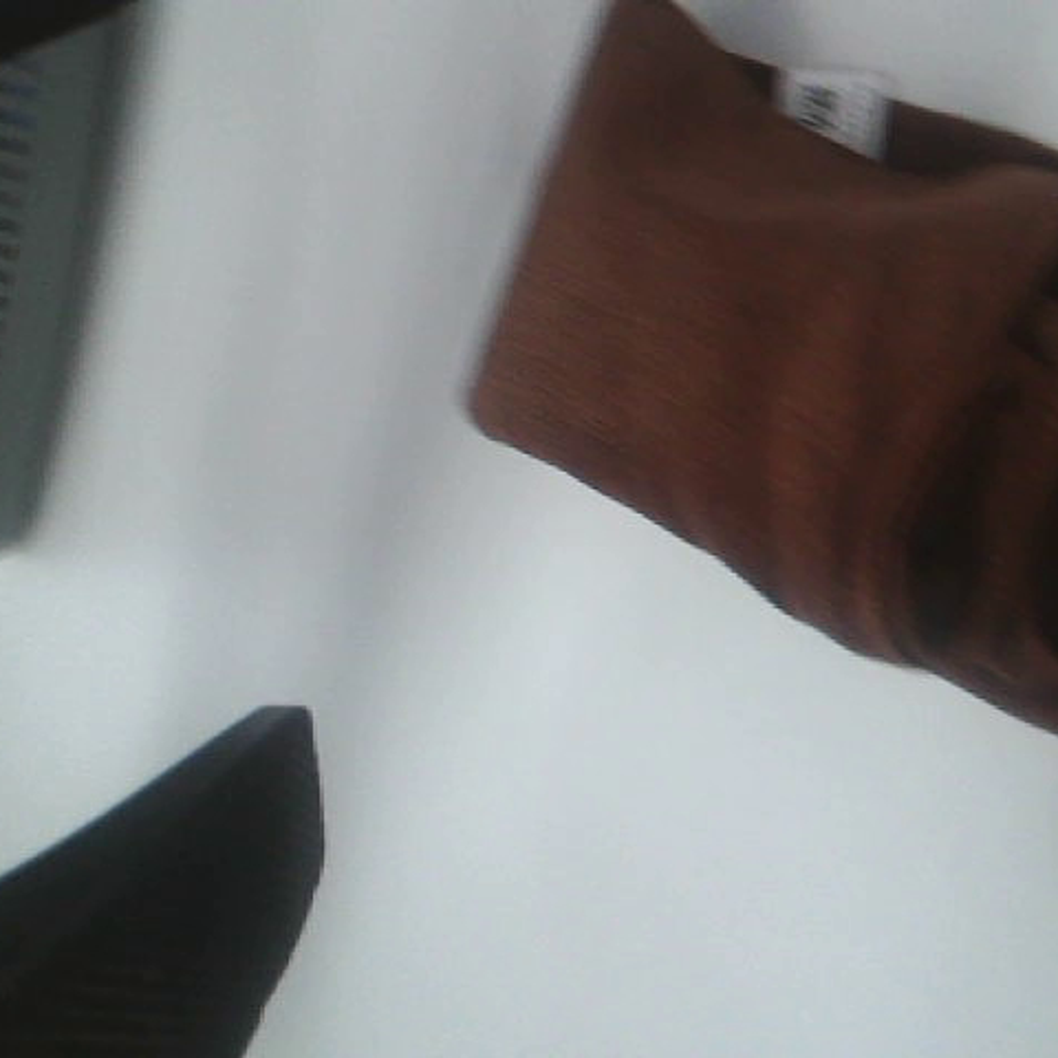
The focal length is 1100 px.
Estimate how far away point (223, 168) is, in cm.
36.4
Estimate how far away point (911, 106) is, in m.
0.251
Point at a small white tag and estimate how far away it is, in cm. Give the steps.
Position in the image: (845, 104)
Edge pixels: (779, 102), (886, 117)
Size in pixels = √((886 − 779)² + (117 − 102)²) = 108 px
Physical size ≈ 2.6 cm
Distance = focal length × physical size / size in pixels = 1100 × 2.6 / 108 = 26.5 cm
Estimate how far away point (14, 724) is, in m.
0.424
